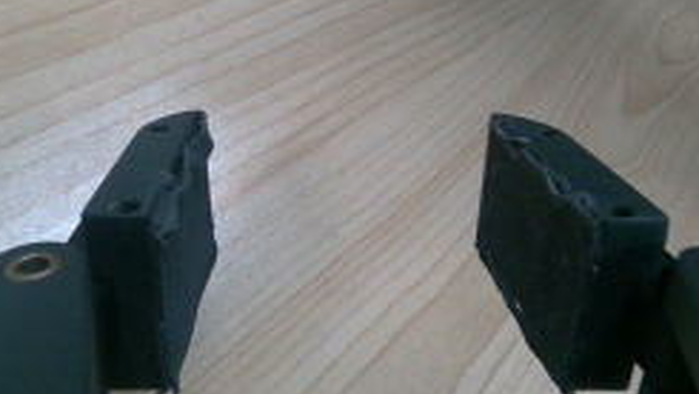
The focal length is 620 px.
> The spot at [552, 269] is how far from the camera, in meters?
approx. 0.088 meters
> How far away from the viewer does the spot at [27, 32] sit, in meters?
approx. 0.141 meters
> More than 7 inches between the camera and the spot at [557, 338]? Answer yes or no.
no
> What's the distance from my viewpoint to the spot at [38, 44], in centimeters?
approx. 14.1 centimeters
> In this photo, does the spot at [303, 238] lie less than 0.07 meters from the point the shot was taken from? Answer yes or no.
no
